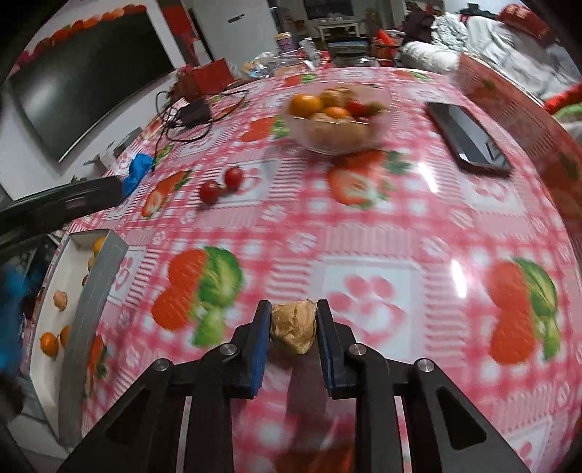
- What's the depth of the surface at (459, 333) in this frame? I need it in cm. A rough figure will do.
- 10 centimeters
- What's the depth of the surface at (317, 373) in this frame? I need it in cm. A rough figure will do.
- 11 centimeters
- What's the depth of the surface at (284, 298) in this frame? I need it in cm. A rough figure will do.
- 14 centimeters
